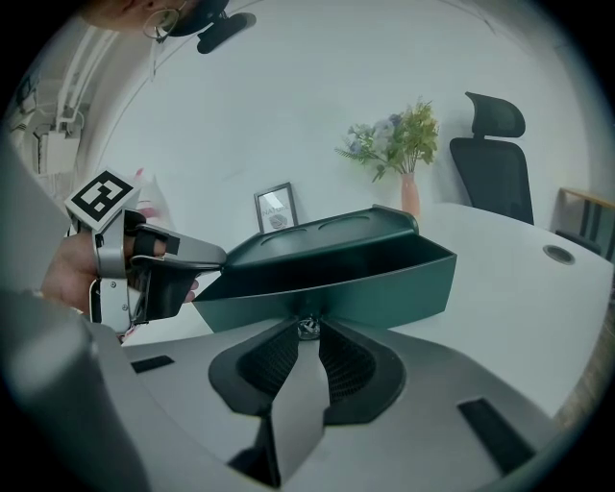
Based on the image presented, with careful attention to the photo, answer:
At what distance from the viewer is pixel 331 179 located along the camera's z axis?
1.585ft

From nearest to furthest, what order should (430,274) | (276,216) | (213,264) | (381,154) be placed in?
(430,274) → (213,264) → (381,154) → (276,216)

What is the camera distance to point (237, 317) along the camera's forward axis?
12.3 cm

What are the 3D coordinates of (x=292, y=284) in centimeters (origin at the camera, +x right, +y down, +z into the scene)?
(-1.8, 4.5, 16.3)

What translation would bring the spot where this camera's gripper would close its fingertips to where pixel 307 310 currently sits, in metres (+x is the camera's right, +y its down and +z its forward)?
(0.006, 0.001, 0.008)

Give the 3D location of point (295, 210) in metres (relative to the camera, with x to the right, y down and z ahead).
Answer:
(-0.045, -0.122, 0.499)

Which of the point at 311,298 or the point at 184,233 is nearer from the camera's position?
the point at 311,298

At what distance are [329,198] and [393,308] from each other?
0.457 meters

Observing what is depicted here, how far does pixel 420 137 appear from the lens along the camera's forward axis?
0.259 metres

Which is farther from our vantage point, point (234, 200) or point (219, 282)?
point (234, 200)

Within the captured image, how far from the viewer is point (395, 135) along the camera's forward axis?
0.264 m

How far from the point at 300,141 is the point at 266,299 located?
0.530m

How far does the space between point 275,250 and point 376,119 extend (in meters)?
0.566

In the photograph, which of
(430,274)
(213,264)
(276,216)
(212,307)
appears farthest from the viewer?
(276,216)

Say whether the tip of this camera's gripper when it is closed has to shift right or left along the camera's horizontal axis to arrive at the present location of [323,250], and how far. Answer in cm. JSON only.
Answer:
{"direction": "right", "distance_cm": 2.2}

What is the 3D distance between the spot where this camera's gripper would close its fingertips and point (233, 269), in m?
0.106

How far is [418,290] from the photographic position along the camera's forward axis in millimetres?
104

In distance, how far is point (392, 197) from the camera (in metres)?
0.474

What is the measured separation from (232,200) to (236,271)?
0.502 meters

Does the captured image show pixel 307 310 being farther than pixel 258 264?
No

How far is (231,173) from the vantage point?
0.513 m

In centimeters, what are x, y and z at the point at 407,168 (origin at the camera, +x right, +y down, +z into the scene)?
(29.2, -22.6, 34.8)

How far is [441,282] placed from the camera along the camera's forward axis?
10.2cm

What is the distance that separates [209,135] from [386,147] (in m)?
0.674

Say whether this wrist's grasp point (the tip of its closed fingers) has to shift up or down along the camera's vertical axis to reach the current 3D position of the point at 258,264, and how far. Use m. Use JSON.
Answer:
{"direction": "up", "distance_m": 0.031}

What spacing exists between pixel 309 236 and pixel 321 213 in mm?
362

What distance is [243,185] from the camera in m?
0.526
